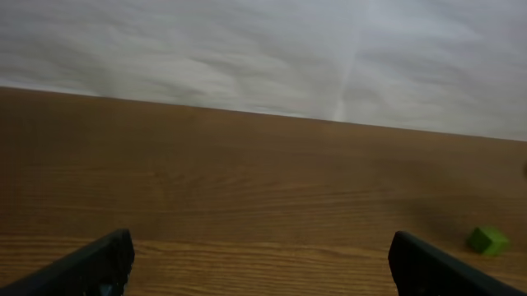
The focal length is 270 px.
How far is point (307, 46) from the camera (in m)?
0.58
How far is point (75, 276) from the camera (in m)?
0.07
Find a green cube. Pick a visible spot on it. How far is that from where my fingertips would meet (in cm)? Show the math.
Where the fingertips would meet: pixel (258, 247), depth ≈ 9.6 cm
Green cube: pixel (487, 239), depth ≈ 34.1 cm
Ahead = object depth - fingertip depth = 34.1 - 9.6 = 24.5 cm
Right of the fingertips ≈ 29.7 cm
Down from the fingertips ≈ 8.2 cm
Straight-line distance = √(ahead² + right² + down²) = √(24.5² + 29.7² + 8.2²) = 39.4 cm
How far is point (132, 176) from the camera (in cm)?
38.8
